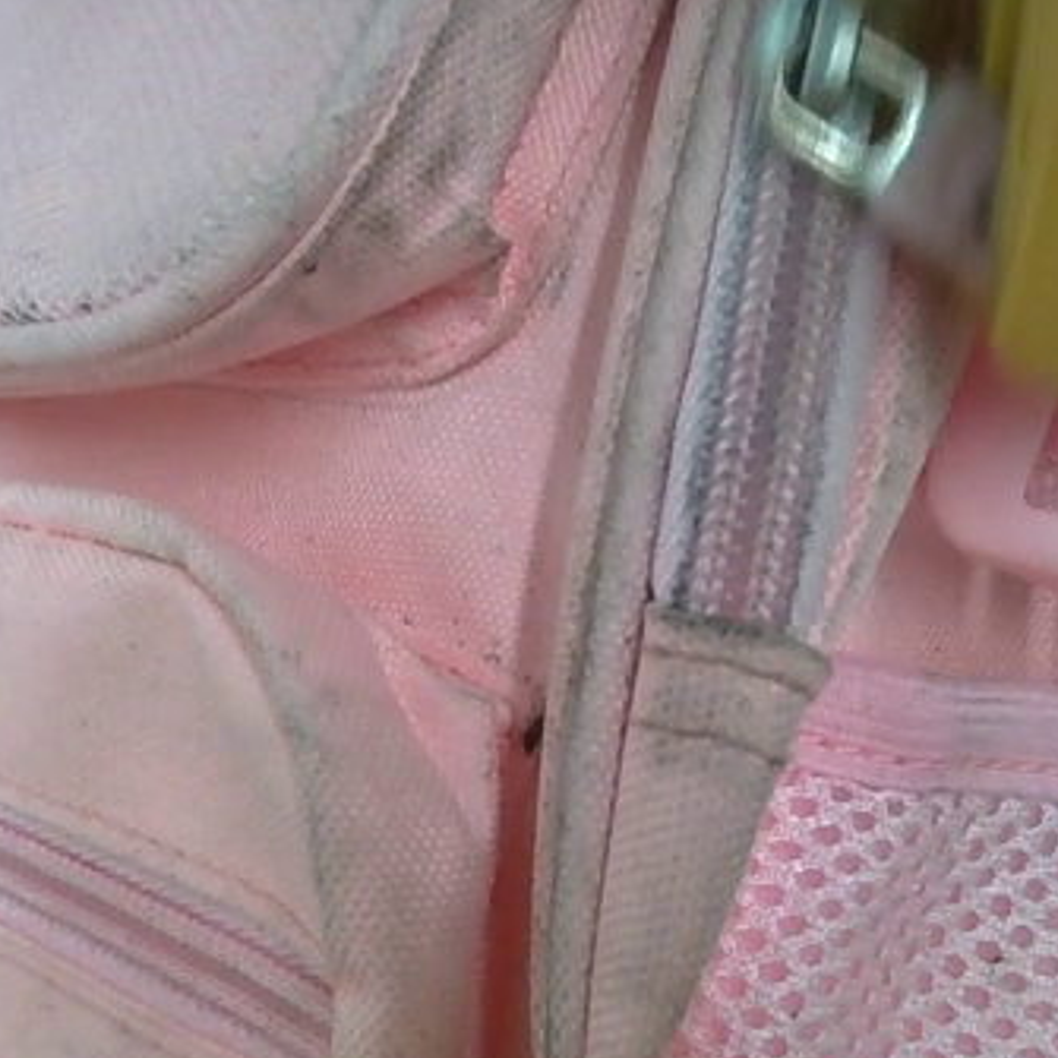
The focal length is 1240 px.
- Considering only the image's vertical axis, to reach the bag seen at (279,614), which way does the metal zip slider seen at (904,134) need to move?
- down
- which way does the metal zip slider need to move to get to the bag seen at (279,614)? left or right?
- left
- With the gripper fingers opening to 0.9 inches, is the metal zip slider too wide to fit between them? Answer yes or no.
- no
